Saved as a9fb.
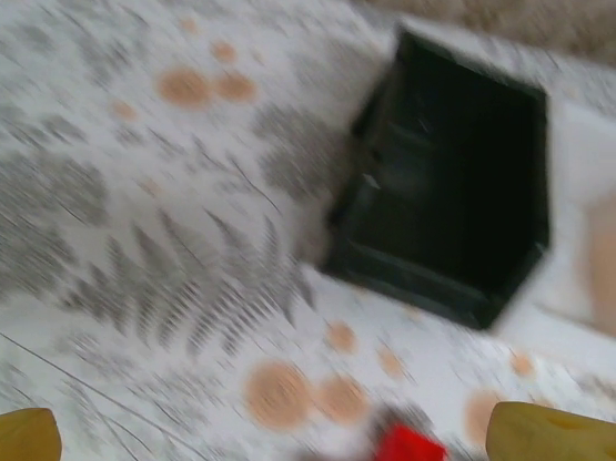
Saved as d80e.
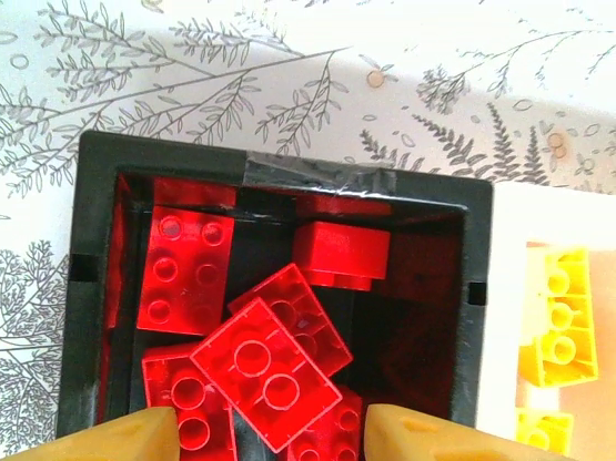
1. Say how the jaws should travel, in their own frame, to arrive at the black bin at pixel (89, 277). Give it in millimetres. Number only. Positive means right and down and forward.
[-46, -22, +27]
